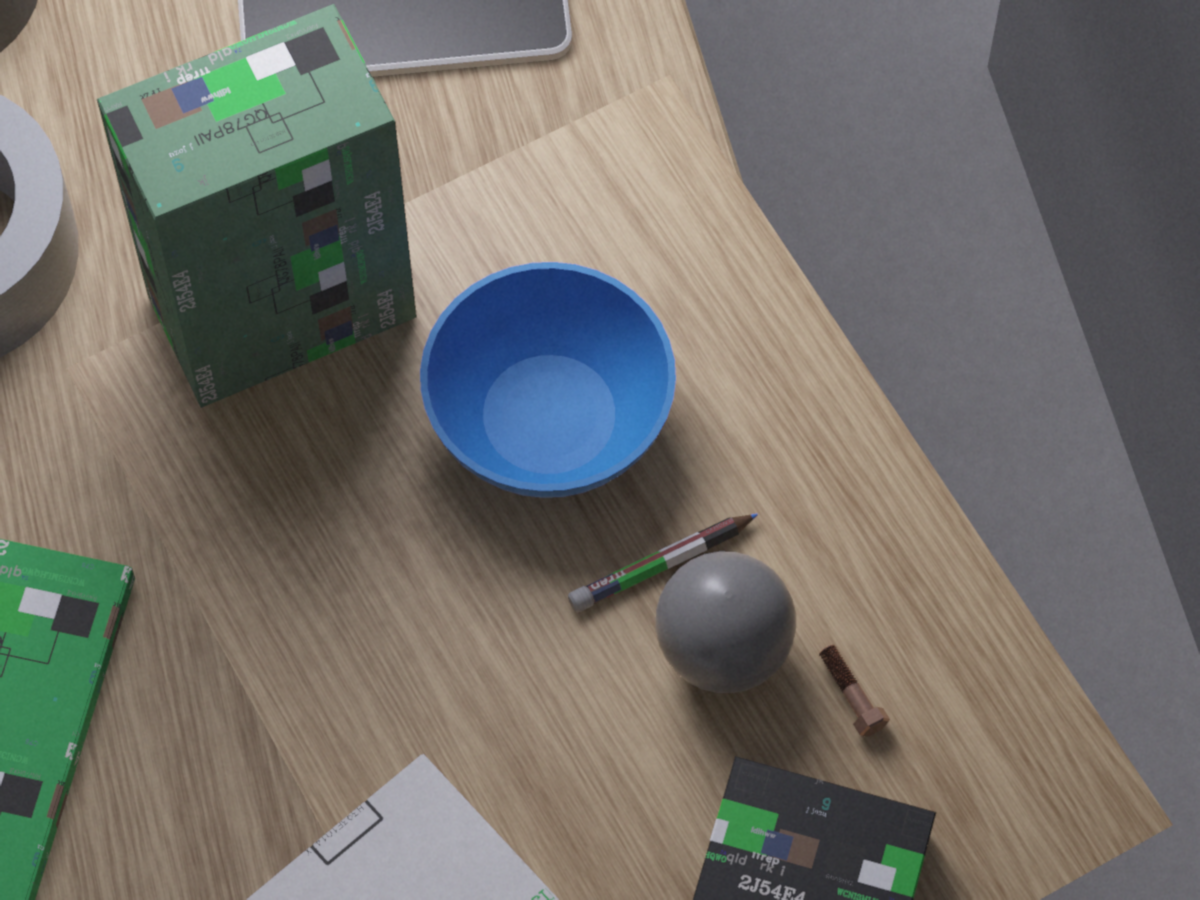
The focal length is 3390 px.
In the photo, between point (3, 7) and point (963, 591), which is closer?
point (963, 591)

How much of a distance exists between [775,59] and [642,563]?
1.10 meters

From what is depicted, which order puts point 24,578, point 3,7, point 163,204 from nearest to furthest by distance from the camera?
1. point 163,204
2. point 24,578
3. point 3,7

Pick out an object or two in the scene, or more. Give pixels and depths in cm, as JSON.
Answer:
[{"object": "pencil", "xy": [658, 562], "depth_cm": 139.3}, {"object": "bowl", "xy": [547, 378], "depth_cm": 143.4}]

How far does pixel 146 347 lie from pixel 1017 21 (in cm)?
103.5

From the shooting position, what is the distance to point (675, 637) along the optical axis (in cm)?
134.1

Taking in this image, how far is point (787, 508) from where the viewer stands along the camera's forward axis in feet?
4.63

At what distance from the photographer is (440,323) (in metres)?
1.40

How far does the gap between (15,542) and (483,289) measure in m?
0.22

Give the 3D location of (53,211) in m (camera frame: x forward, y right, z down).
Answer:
(1.419, -0.229, -0.100)

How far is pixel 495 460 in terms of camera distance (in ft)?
4.64

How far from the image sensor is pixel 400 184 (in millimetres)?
1347

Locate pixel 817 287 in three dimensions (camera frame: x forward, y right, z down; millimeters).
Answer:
(2362, 152, -113)

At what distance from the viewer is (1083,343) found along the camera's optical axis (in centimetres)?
234.3

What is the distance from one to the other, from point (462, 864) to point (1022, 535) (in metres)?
1.01

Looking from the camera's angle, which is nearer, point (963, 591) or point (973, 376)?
point (963, 591)

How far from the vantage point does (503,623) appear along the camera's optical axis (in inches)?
54.74

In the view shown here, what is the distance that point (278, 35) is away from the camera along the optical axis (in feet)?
4.33
